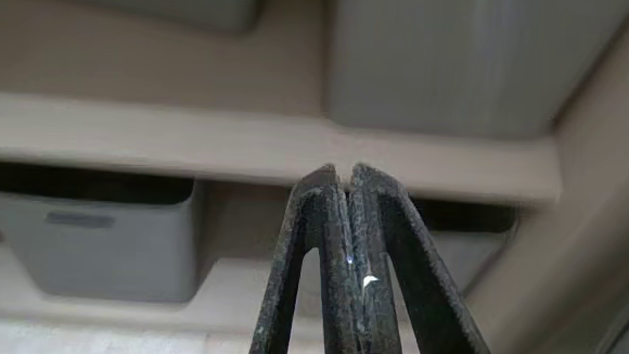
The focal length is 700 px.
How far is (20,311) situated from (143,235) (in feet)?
0.979

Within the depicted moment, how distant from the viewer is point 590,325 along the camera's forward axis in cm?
66.1

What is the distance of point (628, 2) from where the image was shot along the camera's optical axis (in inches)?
22.32

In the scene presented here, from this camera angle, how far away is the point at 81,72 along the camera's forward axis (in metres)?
0.720

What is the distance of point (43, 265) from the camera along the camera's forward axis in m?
0.905

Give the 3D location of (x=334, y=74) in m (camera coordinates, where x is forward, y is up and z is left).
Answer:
(0.662, 0.095, -0.017)

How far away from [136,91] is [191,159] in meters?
0.100

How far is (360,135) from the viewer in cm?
71.9

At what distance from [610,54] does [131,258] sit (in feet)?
1.950

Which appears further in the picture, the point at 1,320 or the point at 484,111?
the point at 1,320

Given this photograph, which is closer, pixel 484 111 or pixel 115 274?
pixel 484 111

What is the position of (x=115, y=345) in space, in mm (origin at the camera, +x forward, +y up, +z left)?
(1005, -248, 296)

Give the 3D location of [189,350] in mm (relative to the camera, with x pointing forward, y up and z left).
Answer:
(1014, -255, 188)

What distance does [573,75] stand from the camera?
0.643 m

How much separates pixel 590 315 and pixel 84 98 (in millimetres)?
541

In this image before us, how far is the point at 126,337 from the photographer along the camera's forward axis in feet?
3.332

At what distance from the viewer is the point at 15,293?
990 millimetres

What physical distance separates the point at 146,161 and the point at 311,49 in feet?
0.741

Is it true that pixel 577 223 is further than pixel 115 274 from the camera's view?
No

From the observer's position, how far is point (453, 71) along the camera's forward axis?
2.100 feet

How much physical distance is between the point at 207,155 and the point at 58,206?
0.209 m
